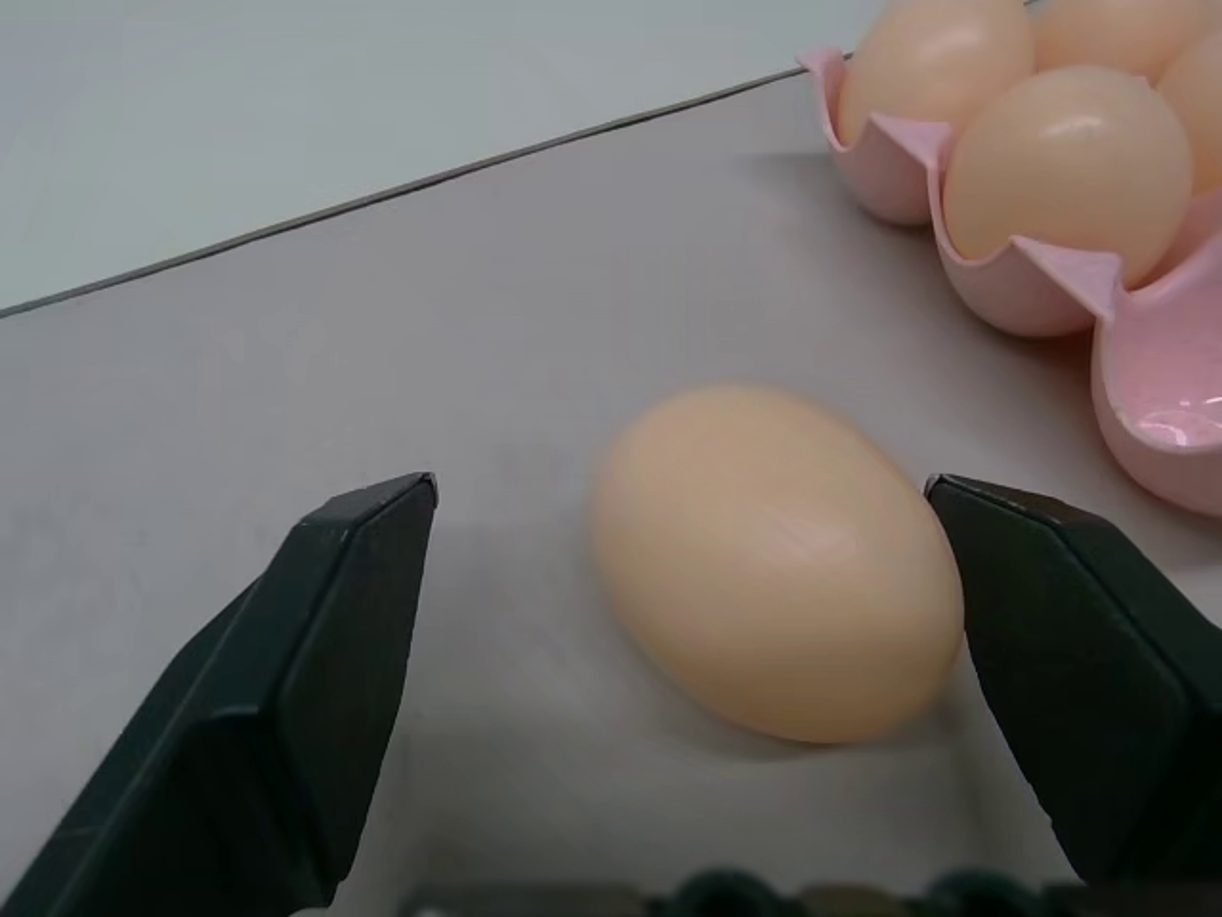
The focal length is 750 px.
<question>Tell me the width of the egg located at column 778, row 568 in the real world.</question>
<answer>Looks like 4.9 centimetres.</answer>
